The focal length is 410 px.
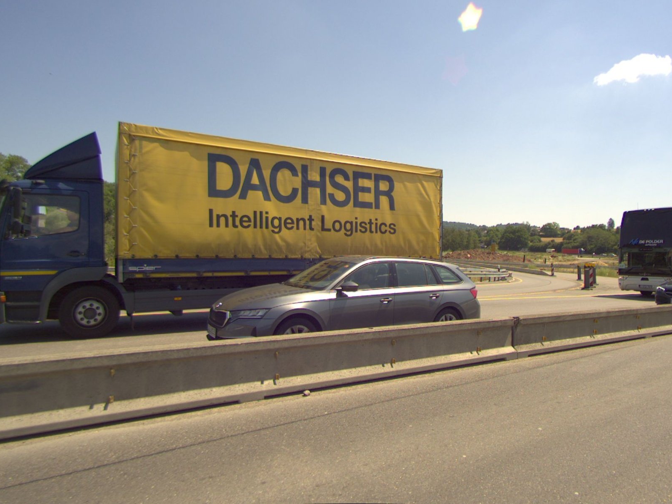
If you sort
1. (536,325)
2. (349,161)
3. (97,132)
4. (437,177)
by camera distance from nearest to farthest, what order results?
1. (536,325)
2. (97,132)
3. (349,161)
4. (437,177)

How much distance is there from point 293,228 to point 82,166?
3.84 m

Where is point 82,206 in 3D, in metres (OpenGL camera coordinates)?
(-4.41, 0.76, -7.48)

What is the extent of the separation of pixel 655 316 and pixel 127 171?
35.9ft

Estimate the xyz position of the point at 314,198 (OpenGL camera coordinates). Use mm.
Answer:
(-459, 1120, -8981)

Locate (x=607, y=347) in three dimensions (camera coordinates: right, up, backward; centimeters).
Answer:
(461, -156, -679)

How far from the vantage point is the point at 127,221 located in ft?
24.1

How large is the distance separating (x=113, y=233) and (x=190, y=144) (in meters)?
2.03

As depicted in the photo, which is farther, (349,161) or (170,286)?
(349,161)

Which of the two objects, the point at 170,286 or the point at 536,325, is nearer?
the point at 536,325

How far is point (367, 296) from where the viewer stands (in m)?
6.00

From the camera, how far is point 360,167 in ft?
31.6

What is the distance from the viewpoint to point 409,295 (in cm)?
641

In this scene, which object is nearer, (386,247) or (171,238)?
(171,238)

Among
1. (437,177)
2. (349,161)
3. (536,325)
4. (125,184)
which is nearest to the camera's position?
(536,325)

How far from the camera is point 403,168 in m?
10.1

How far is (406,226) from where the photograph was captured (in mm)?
10173

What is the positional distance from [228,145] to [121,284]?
319 centimetres

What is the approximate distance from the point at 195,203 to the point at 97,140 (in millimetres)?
1790

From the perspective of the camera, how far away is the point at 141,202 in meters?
7.40

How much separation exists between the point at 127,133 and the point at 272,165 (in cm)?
263

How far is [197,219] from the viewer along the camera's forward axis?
25.7 feet

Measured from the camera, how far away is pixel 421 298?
6.46m
